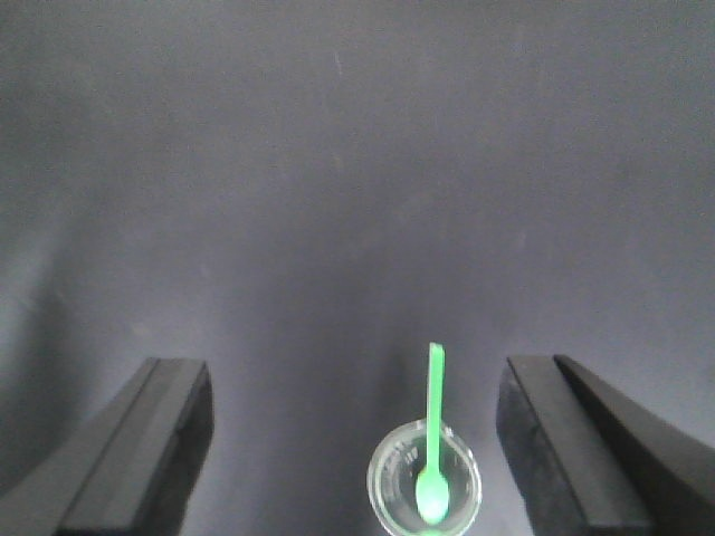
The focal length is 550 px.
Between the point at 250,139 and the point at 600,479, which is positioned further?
the point at 250,139

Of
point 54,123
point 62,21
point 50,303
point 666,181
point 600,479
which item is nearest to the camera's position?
point 600,479

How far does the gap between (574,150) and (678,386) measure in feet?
0.495

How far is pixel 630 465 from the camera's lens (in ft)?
0.252

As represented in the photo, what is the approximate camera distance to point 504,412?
108 mm

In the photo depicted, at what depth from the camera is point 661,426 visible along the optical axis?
8.2cm

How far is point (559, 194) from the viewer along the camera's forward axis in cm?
34.2

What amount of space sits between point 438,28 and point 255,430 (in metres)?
0.305

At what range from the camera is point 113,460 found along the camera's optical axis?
7.7 centimetres

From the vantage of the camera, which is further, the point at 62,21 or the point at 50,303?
the point at 62,21

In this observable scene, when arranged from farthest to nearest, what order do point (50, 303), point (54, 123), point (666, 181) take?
point (54, 123) → point (50, 303) → point (666, 181)

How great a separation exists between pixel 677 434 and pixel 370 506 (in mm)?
244

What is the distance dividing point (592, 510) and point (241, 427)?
0.278 m

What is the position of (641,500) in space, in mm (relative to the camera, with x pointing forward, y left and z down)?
(72, -37, 32)

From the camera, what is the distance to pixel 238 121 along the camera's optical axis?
407 mm

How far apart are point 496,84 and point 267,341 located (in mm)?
230

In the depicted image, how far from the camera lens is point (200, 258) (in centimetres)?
36.9

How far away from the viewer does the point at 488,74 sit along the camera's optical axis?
0.384 m

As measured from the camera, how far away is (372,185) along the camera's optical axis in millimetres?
367

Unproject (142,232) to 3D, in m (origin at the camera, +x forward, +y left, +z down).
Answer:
(0.385, 0.150, -0.012)

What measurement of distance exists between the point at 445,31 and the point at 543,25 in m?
0.068

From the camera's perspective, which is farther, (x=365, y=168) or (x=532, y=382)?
(x=365, y=168)

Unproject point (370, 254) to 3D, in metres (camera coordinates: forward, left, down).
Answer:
(0.349, -0.008, 0.002)
